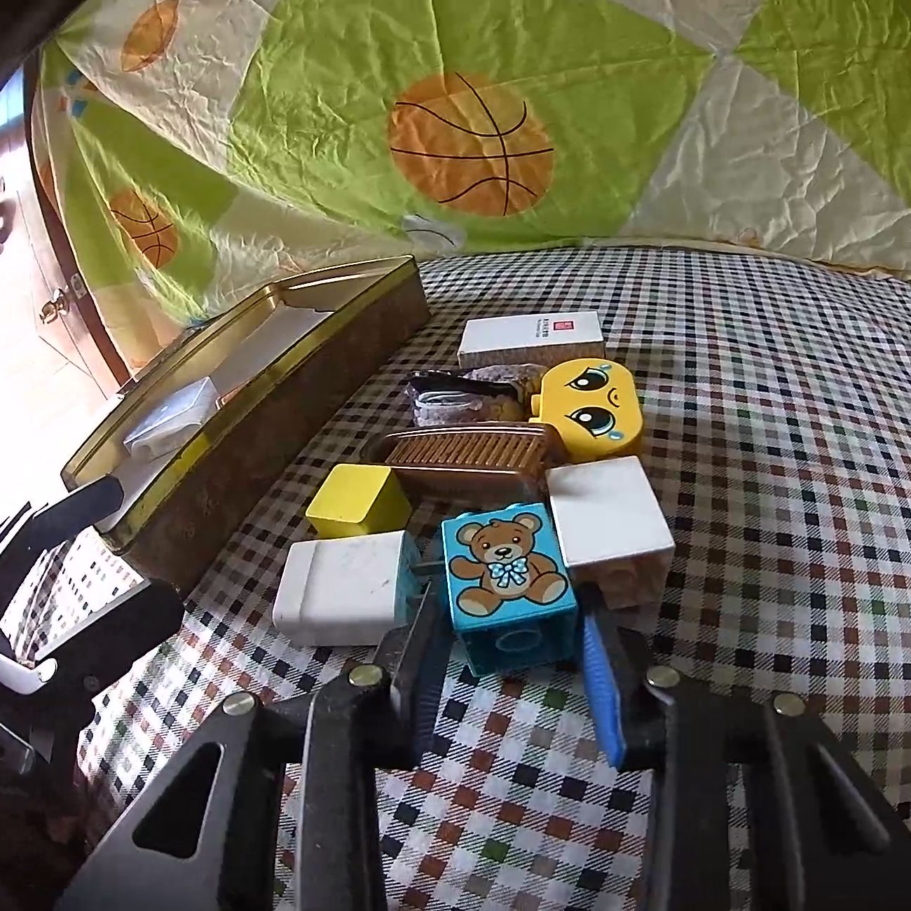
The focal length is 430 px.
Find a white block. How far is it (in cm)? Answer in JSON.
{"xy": [607, 516], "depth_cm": 12.0}
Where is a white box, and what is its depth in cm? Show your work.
Location: (530, 337)
Edges: (460, 344), (603, 337)
Span in pixels = √((603 - 460)² + (344 - 337)²) = 143 px
Real span ≈ 7.4 cm
Distance from the camera = focal length · real span / span in pixels = 430 · 7.4 / 143 = 22.3 cm
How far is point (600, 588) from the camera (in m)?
0.117
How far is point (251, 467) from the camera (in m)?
0.191
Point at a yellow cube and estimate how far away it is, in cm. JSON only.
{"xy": [359, 502], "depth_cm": 15.1}
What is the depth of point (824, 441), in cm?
16.5
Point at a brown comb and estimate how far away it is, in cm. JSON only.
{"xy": [471, 460], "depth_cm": 14.5}
